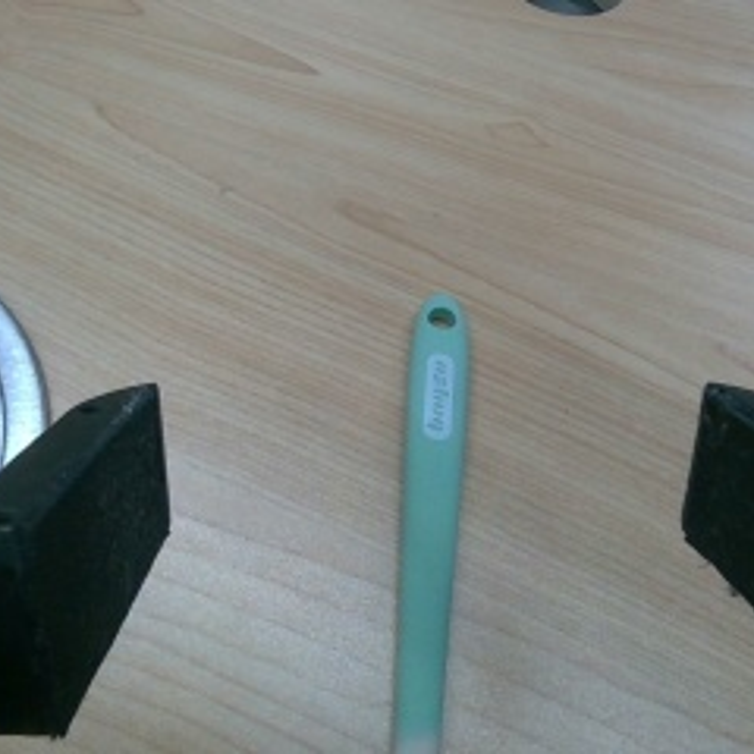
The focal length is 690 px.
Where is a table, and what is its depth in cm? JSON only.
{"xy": [585, 190], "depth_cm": 21.8}
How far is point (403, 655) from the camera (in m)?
0.144
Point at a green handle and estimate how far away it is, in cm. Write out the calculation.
Position in the image: (431, 472)
Endpoints: (399, 523), (455, 526)
Size in pixels = √((455 − 399)² + (526 − 523)²) = 56 px
Actual size ≈ 1.3 cm
Depth = focal length × actual size ÷ size in pixels = 690 × 1.3 ÷ 56 = 16.0 cm
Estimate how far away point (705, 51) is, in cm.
25.9
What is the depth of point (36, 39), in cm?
24.0
